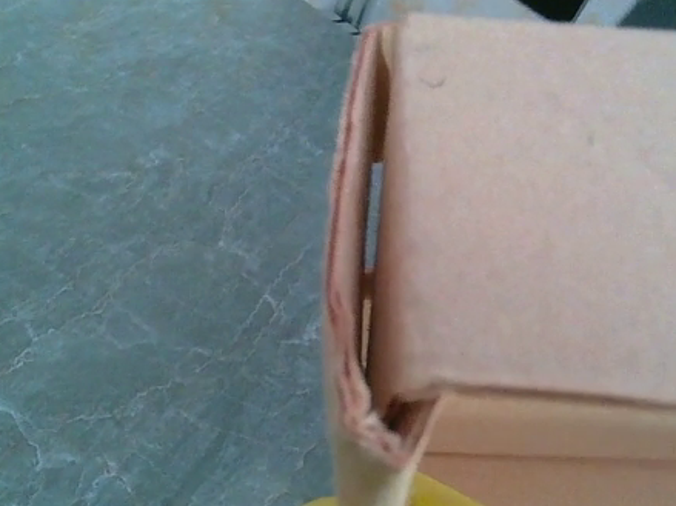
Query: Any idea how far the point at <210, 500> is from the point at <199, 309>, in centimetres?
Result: 10.1 centimetres
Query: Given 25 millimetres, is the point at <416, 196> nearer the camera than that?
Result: no
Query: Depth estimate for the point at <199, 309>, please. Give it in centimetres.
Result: 30.5 centimetres
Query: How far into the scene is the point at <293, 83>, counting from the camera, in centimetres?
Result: 53.5 centimetres
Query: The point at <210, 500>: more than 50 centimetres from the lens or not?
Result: no
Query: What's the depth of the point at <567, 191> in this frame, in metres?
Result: 0.064 metres
